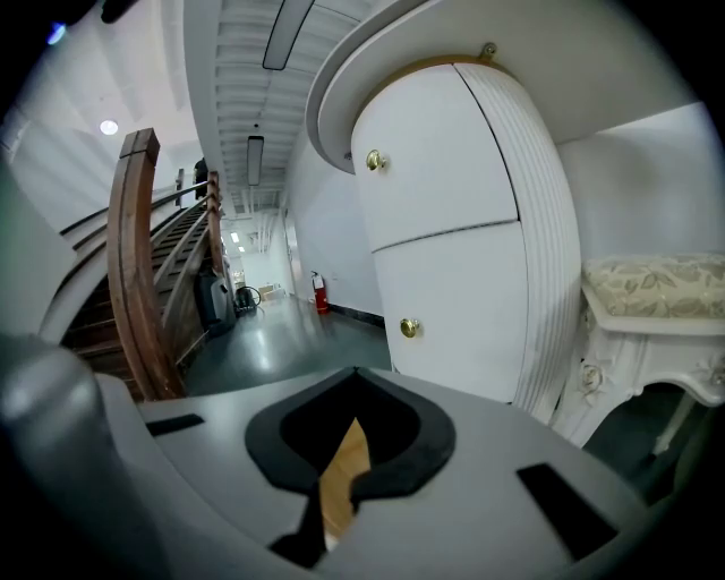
Of the point at [290, 138] and the point at [501, 351], the one nearer the lens is the point at [501, 351].
As the crow flies, the point at [312, 394] to the point at [290, 138] is 10.6 feet.
From where the picture was taken, the point at [305, 219] is about 7.1 feet away.
The straight-line distance between the point at [501, 351] and the point at [441, 172] is 0.7 feet.
